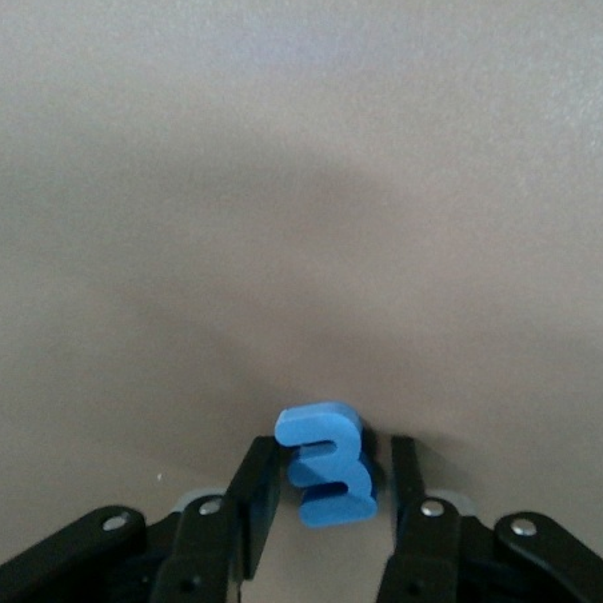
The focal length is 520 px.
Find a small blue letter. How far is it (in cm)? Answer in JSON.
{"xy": [328, 482], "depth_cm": 15.5}
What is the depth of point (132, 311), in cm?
14.8
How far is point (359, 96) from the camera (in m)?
0.13
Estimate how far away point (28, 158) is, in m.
0.14
